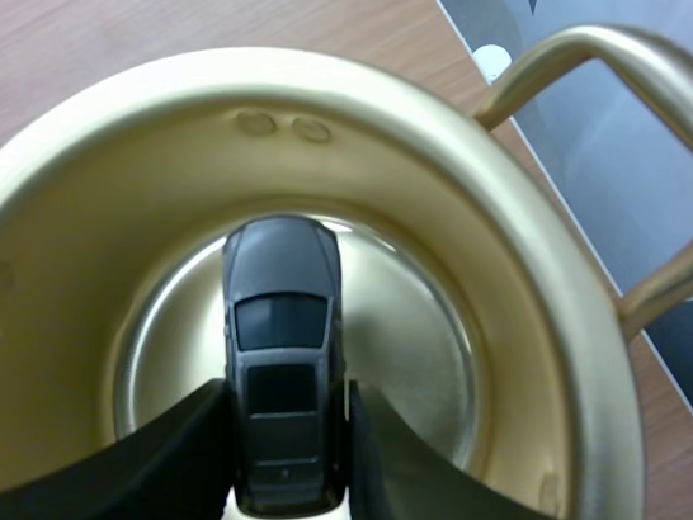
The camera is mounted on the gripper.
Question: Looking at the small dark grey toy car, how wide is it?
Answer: About 2.5 cm.

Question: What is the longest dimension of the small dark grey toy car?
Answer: About 6.7 cm.

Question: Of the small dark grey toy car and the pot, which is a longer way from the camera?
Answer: The pot.

